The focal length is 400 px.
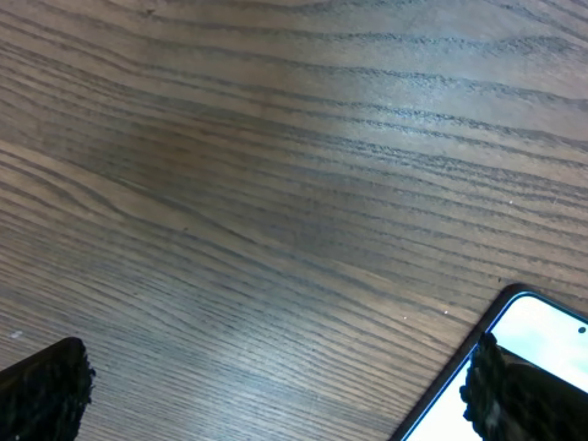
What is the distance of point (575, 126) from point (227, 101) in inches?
5.66

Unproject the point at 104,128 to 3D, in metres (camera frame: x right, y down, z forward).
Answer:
(-0.081, -0.040, 0.168)

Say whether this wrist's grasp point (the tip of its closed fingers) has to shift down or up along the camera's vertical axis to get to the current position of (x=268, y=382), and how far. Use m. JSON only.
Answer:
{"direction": "down", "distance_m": 0.050}

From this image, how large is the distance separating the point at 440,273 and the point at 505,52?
0.10m

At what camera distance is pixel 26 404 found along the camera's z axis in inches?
2.84

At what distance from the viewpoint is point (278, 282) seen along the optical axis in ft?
0.61

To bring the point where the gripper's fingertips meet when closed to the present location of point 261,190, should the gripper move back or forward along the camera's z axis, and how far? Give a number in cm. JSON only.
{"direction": "forward", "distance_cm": 8.0}

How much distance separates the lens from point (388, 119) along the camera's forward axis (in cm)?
16.5

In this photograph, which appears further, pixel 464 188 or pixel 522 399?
pixel 464 188

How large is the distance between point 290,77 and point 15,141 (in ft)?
0.40

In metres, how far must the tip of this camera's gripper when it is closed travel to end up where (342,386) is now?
0.12

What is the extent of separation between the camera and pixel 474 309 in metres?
0.19

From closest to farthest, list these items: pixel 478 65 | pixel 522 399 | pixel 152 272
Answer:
pixel 522 399 → pixel 478 65 → pixel 152 272

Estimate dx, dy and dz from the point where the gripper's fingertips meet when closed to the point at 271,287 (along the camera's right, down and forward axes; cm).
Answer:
(-0.8, -0.3, 9.3)

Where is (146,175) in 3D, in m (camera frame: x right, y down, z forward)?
(-0.065, -0.020, 0.173)

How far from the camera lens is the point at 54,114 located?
0.546 ft

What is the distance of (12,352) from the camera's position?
20.2cm

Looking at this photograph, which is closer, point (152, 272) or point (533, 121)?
point (533, 121)

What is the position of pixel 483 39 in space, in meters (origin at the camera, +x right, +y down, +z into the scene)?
(0.074, -0.071, 0.156)

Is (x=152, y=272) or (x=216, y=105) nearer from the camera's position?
(x=216, y=105)

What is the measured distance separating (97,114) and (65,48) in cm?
2.8

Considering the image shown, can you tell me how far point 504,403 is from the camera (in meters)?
0.09

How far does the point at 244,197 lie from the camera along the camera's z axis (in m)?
0.18

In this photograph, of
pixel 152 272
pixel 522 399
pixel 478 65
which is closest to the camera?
pixel 522 399

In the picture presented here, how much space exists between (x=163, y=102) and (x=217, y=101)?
23mm

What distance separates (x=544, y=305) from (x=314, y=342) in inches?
4.20

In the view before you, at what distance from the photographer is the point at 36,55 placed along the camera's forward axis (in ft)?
0.52
